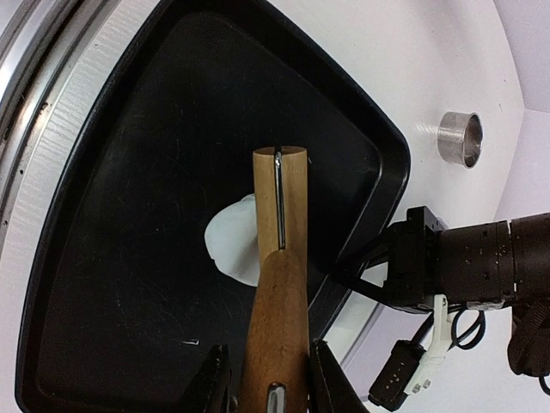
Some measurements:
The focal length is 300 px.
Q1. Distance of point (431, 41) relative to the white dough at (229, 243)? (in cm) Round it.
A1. 31

